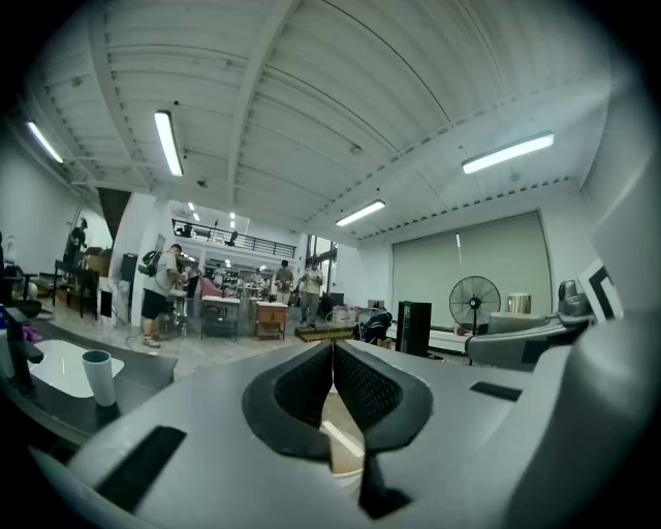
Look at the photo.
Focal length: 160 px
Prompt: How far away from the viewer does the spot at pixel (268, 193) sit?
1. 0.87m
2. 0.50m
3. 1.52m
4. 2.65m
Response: 4

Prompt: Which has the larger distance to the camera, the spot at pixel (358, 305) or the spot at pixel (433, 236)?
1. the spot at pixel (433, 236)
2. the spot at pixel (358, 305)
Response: 2

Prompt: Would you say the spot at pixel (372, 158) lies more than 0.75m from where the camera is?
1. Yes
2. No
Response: 1

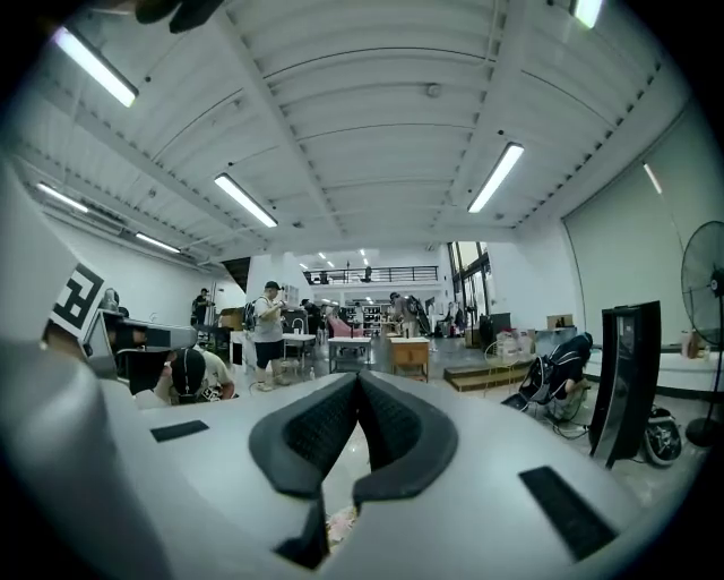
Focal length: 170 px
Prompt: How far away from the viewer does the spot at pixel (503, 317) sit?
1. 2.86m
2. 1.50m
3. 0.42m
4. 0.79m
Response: 1

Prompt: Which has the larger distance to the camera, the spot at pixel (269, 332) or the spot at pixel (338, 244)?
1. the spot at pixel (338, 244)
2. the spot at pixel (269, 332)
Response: 1

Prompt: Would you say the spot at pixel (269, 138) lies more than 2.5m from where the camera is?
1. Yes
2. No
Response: 2

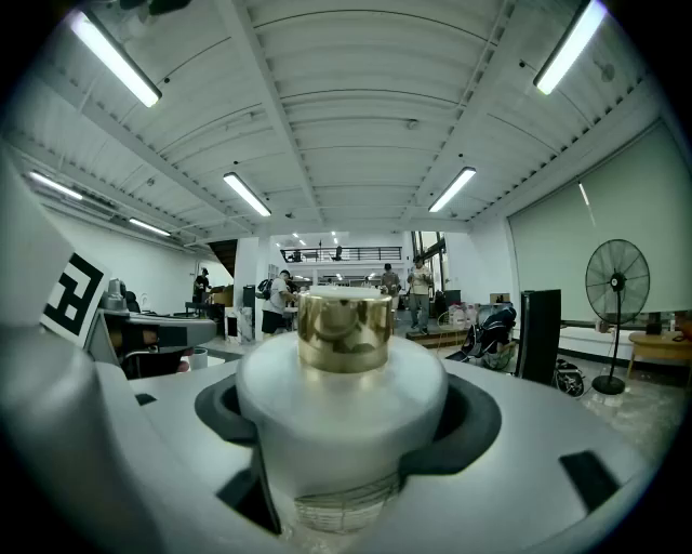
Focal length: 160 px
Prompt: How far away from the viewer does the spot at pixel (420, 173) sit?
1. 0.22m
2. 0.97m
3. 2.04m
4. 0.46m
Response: 3

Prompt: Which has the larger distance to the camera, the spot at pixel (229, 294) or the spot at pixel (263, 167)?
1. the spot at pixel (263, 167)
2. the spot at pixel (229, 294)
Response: 2

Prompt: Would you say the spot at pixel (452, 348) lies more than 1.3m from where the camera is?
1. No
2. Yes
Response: 2

